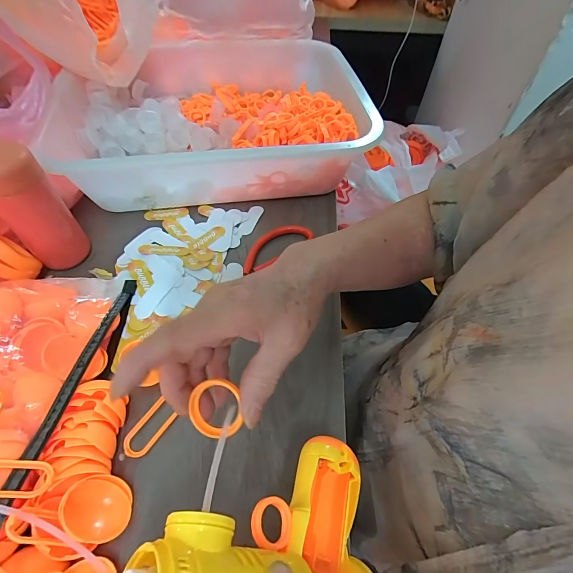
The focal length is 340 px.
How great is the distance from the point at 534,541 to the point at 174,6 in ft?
2.06

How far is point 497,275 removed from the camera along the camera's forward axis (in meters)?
0.20

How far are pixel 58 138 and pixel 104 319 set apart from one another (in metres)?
0.26

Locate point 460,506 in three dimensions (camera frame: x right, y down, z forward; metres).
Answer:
(0.087, 0.109, 0.169)

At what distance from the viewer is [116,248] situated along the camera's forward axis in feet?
1.26

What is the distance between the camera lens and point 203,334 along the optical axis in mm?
177

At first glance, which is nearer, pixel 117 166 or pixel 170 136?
pixel 117 166

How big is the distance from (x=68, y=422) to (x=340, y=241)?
0.23m

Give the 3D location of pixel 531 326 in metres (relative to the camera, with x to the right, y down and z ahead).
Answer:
(0.117, 0.019, 0.162)

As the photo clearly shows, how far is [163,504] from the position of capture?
24.3cm

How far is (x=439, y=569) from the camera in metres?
0.17

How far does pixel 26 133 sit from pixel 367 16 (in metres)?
0.87

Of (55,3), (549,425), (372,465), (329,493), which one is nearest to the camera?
(549,425)

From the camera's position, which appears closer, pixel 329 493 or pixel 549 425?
pixel 549 425

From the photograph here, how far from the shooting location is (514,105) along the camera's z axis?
0.52 m

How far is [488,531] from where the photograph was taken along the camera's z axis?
0.500 feet

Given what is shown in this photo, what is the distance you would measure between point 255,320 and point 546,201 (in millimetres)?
168

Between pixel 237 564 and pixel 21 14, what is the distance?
0.60m

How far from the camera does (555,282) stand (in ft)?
0.52

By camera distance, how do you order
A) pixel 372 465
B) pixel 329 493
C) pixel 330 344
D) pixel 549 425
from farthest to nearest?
1. pixel 330 344
2. pixel 372 465
3. pixel 329 493
4. pixel 549 425

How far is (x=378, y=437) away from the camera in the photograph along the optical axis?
0.26 meters

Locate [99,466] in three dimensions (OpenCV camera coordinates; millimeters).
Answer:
(-128, 123, 233)

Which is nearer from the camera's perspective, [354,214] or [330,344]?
[330,344]
